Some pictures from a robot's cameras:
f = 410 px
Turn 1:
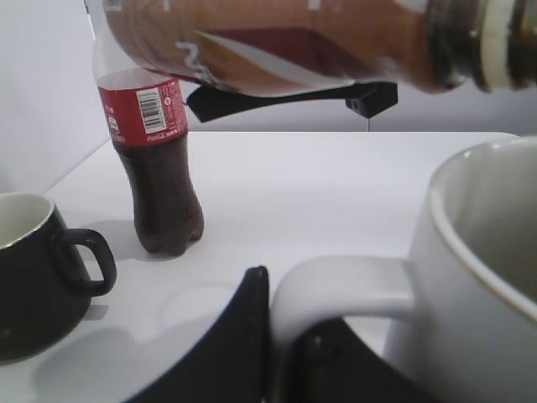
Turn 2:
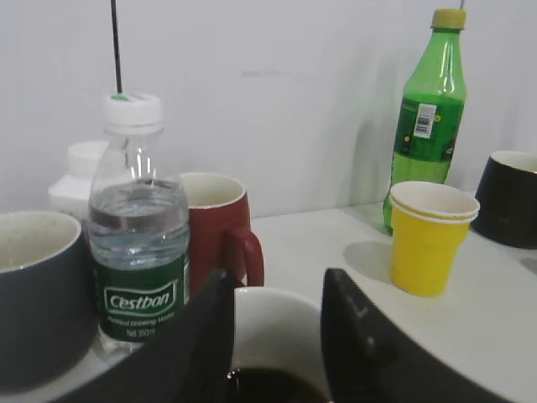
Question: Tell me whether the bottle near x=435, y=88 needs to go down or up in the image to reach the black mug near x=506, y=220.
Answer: down

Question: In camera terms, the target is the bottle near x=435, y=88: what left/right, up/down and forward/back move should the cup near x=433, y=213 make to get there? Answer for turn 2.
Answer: right: 3cm; up: 12cm; forward: 7cm

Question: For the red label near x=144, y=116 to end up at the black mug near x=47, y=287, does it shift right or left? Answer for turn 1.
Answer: left

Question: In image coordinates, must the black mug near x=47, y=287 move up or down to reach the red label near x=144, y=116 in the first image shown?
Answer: up

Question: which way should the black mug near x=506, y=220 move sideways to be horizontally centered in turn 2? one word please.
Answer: left

